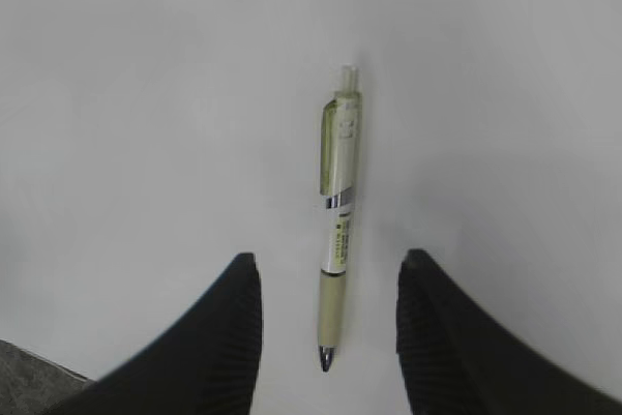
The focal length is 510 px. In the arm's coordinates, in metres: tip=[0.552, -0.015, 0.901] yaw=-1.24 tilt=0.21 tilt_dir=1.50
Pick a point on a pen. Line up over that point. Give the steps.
Pen: at (342, 116)
Going straight down, the gripper lands at: (370, 134)
Error right in the image ≈ -0.011 m
Error up in the image ≈ 0.010 m
Image right, in the arm's axes = (cos(yaw), sin(yaw)) = (cos(-1.24), sin(-1.24)) = (0.325, -0.946)
Image up, in the arm's axes = (-sin(yaw), cos(yaw)) = (0.946, 0.325)
Move = error right × image right + error up × image up = -0.011 × (0.325, -0.946) + 0.010 × (0.946, 0.325) = (0.006, 0.014) m
New position = tip + move = (0.552, -0.015) + (0.006, 0.014) = (0.558, -0.001) m
Length of the move = √(0.006² + 0.014²) = 0.015 m
Lined up already (within 0.02 m)? 0.015 < 0.02, so yes
